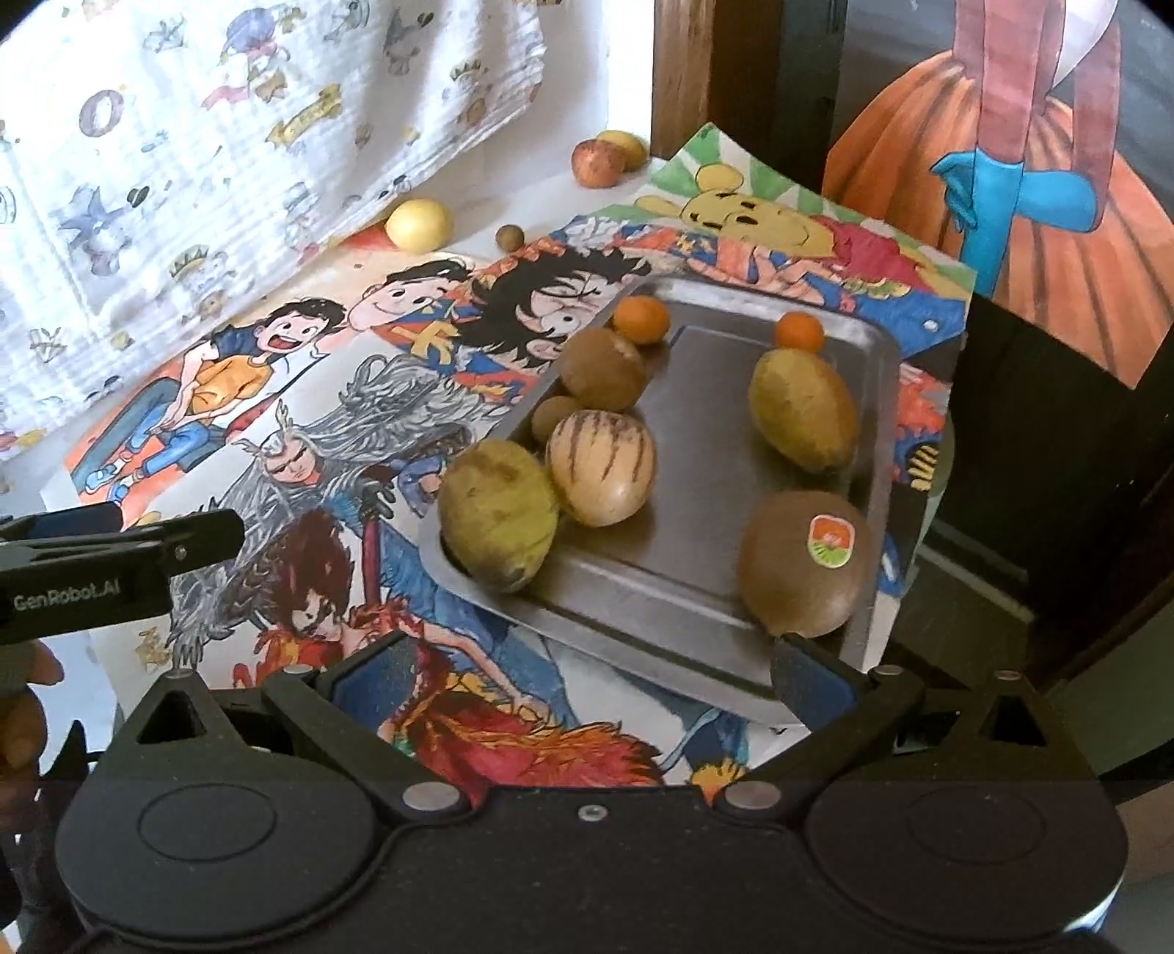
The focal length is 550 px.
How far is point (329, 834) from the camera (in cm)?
4.5
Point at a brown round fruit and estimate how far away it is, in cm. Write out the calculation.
Location: (601, 365)
Opposite edges: (568, 339), (636, 401)
Apparent size = sqrt((636 - 568)^2 + (401 - 339)^2) = 92 px
True size: about 5.2 cm
Distance = focal length * true size / apparent size = 550 * 5.2 / 92 = 31.1 cm
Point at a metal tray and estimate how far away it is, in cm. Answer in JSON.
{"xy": [642, 594], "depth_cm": 23.7}
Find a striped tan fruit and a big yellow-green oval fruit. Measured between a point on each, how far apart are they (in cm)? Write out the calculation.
Striped tan fruit: pixel (601, 455), depth: about 23.3 cm
Big yellow-green oval fruit: pixel (499, 505), depth: about 21.3 cm
Offset in the image plane: about 4.5 cm
Depth offset = 23.3 - 21.3 = 2.0 cm
Straight-line distance = sqrt(offset in the image plane^2 + depth offset^2) = sqrt(4.5^2 + 2.0^2) = 4.9 cm
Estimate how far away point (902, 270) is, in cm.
45.4
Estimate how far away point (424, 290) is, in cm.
41.5
